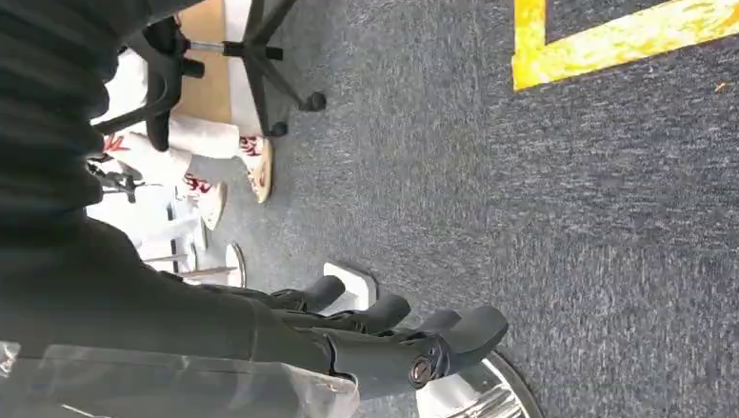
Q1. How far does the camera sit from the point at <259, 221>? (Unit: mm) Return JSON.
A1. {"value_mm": 1957}

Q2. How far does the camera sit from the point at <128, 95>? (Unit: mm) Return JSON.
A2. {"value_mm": 1264}

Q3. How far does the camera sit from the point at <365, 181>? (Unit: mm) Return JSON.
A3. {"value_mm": 1146}

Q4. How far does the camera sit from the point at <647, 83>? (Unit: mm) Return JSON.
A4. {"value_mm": 539}

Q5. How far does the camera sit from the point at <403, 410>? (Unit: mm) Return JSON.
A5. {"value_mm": 1066}

